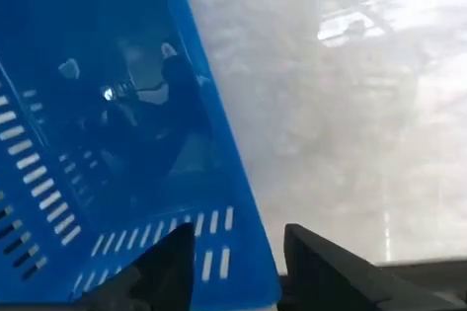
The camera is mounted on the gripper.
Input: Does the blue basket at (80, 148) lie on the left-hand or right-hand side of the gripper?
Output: left
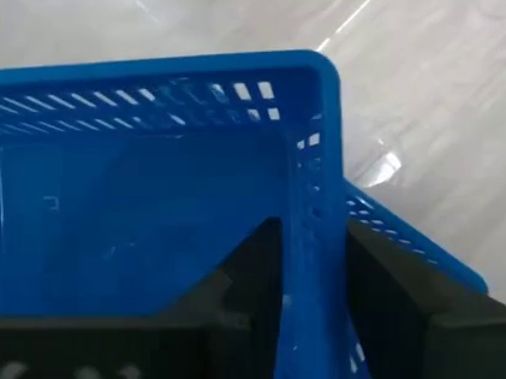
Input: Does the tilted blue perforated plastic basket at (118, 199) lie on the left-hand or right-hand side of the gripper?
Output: left
